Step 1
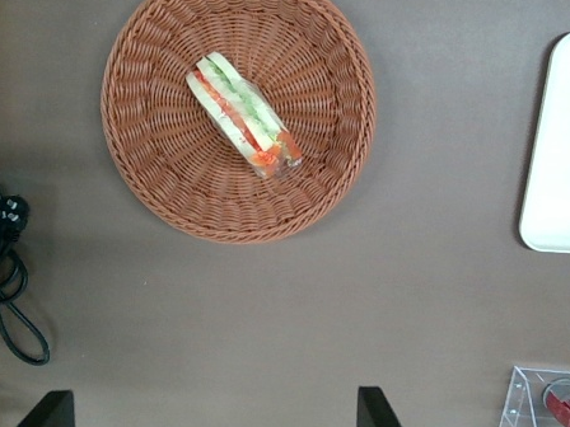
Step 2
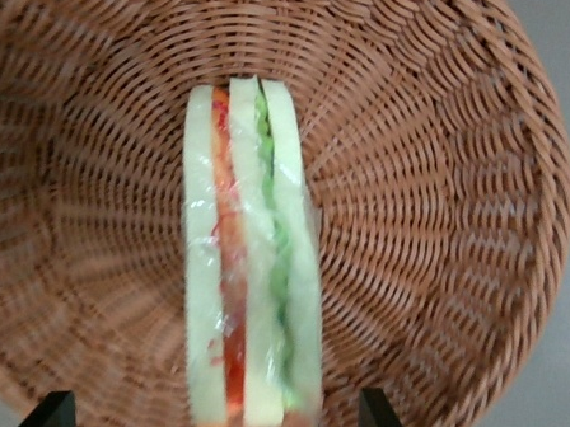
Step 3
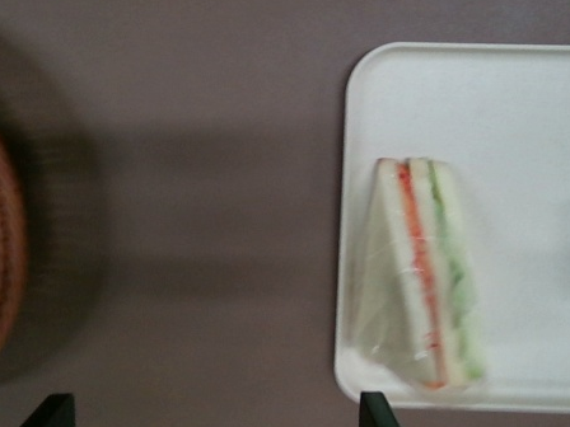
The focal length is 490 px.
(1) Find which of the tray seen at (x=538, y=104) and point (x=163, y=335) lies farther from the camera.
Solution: Point (x=163, y=335)
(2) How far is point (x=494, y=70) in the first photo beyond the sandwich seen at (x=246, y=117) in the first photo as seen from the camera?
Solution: Roughly 9.2 cm
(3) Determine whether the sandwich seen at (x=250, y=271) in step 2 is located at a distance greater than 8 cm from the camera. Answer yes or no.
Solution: Yes
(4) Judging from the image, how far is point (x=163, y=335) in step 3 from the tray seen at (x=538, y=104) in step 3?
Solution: Roughly 32.0 cm
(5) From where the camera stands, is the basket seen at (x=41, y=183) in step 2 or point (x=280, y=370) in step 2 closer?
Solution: Point (x=280, y=370) in step 2
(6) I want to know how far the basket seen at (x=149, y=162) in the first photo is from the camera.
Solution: Roughly 56.7 cm
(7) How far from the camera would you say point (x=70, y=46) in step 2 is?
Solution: Roughly 23.3 cm
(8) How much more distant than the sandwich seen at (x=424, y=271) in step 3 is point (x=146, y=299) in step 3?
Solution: Roughly 7.7 cm
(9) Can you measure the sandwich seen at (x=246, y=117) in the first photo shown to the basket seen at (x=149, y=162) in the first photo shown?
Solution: Roughly 15.3 cm
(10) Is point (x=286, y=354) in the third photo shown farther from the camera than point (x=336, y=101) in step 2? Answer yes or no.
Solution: Yes
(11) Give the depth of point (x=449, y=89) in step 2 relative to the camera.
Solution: Roughly 23.8 cm
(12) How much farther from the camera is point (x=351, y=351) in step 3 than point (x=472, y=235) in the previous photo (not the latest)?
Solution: 12.4 cm
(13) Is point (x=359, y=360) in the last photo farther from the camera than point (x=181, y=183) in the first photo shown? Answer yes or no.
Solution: No
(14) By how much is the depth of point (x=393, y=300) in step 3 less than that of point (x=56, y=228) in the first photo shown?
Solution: 29.5 cm
